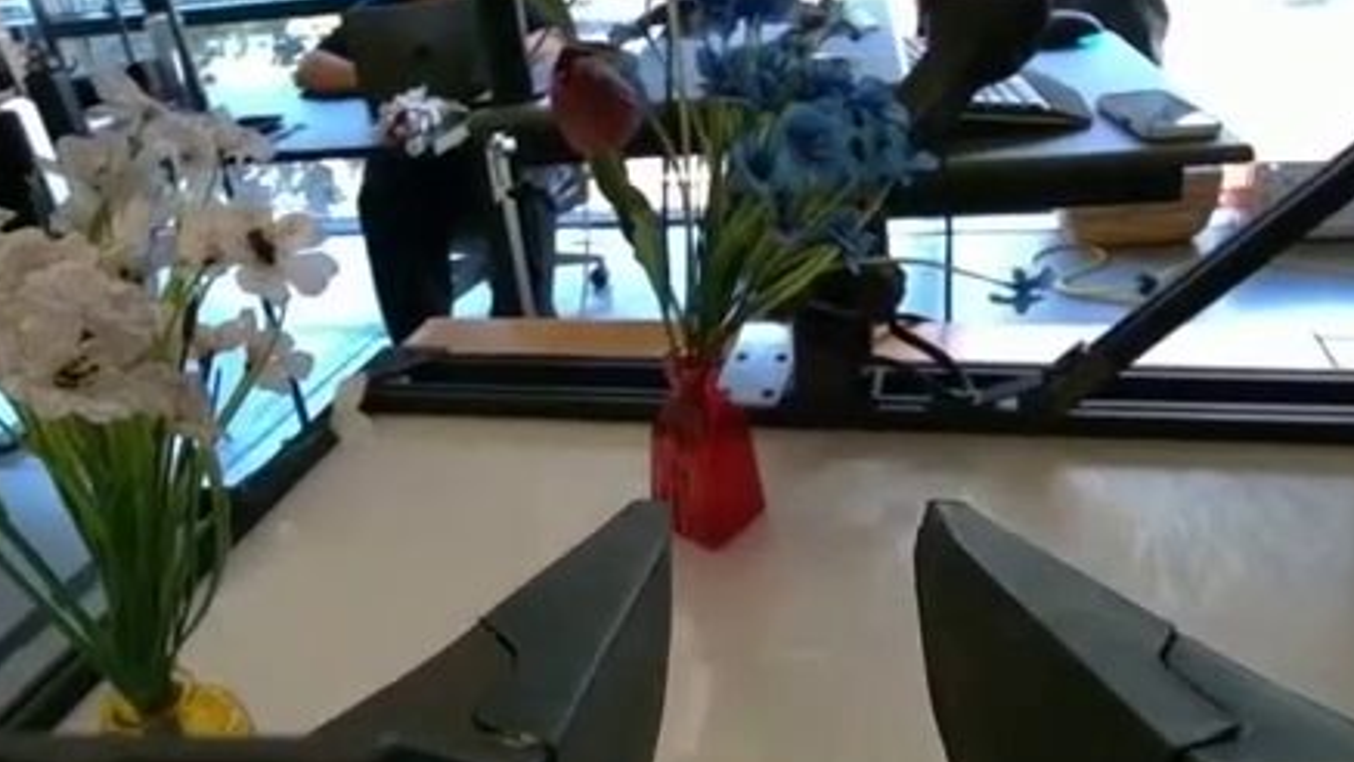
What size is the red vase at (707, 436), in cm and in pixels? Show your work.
Actual size: about 10.9 cm
Endpoints: (707, 363), (707, 546)
Apparent size = 546 - 363 = 183 px
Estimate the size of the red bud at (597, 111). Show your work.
Actual size: about 4.3 cm
Endpoints: (597, 48), (597, 156)
Apparent size = 156 - 48 = 108 px
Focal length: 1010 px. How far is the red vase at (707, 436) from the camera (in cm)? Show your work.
Depth = focal length * actual size / apparent size = 1010 * 10.9 / 183 = 60.2 cm
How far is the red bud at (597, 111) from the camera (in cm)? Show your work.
Depth = focal length * actual size / apparent size = 1010 * 4.3 / 108 = 40.2 cm
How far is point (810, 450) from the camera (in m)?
0.669
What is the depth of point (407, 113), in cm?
193.6
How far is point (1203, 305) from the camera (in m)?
0.594
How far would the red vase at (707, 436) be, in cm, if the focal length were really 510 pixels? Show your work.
Depth = focal length * actual size / apparent size = 510 * 10.9 / 183 = 30.4 cm
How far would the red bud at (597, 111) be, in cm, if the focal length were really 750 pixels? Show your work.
Depth = focal length * actual size / apparent size = 750 * 4.3 / 108 = 29.9 cm
